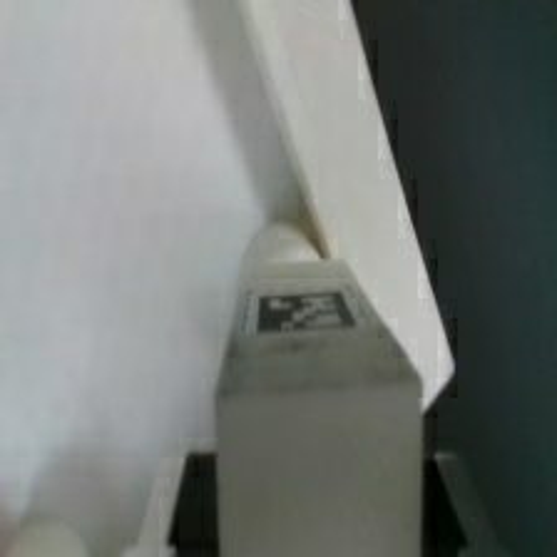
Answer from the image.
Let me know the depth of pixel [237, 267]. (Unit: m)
Pixel [237, 267] sits about 0.157 m away.

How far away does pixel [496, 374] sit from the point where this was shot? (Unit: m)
The depth is 0.188 m.

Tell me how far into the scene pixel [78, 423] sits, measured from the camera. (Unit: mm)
It's about 155 mm away.

